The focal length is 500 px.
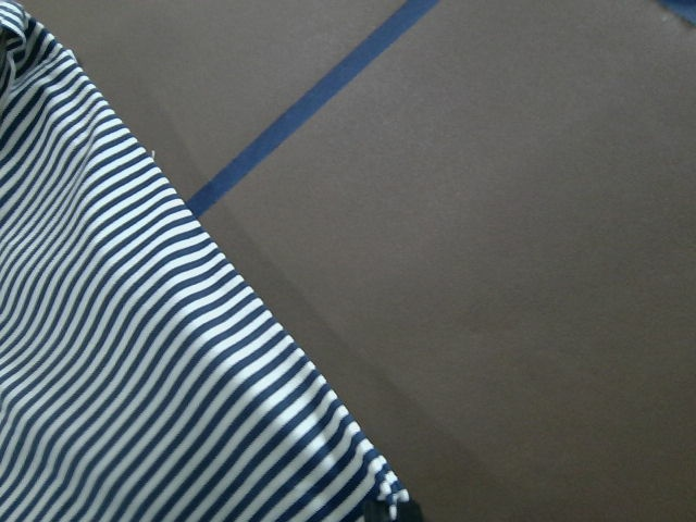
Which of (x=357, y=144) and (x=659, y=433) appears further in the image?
(x=357, y=144)

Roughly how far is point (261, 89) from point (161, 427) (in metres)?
0.141

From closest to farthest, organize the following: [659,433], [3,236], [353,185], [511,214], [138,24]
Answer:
1. [659,433]
2. [511,214]
3. [353,185]
4. [3,236]
5. [138,24]

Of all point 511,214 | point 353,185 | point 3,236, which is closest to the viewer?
point 511,214

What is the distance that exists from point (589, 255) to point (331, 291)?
89 millimetres

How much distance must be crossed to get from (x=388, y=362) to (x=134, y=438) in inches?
3.64

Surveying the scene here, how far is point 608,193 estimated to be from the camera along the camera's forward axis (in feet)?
0.544

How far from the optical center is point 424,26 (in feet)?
0.656

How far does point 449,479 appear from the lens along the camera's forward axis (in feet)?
0.527

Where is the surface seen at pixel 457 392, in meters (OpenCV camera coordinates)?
(0.036, 0.044, 0.166)

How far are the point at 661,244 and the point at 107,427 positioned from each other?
19.6cm

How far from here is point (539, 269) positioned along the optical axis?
0.547 feet

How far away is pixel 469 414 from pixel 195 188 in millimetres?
143

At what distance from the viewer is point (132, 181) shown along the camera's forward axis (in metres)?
0.206

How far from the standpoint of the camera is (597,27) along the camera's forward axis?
7.05 inches

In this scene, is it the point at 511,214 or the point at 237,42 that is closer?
the point at 511,214

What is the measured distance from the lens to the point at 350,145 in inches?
7.80

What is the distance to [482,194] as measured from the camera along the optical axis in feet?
0.585

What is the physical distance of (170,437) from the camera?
172 mm

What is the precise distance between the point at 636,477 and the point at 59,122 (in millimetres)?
257

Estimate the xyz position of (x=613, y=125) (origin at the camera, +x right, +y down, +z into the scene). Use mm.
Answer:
(90, -45, 170)

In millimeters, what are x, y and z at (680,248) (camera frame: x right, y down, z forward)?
(103, -3, 156)

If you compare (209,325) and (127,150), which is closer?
(209,325)
